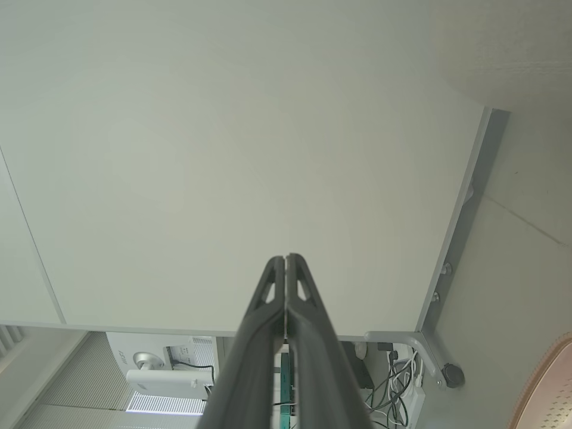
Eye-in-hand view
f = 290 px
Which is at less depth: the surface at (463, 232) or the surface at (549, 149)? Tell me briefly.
Going with the surface at (549, 149).

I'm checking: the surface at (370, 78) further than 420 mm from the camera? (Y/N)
Y.

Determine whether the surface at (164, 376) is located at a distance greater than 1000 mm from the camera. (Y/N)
Y.

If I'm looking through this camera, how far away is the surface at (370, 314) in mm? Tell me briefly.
Close to 892 mm.

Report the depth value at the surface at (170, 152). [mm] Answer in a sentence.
It's 683 mm away.

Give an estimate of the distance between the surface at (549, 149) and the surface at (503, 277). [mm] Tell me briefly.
Straight line: 285 mm.

